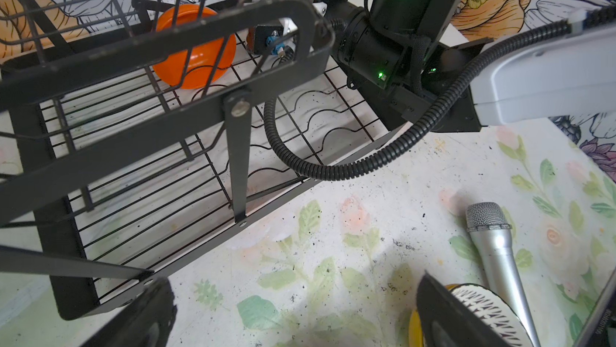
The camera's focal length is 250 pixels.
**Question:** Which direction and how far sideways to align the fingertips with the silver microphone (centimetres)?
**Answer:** 25.2 cm to the right

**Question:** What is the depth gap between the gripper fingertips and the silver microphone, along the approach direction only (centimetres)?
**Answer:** Around 18.2 cm

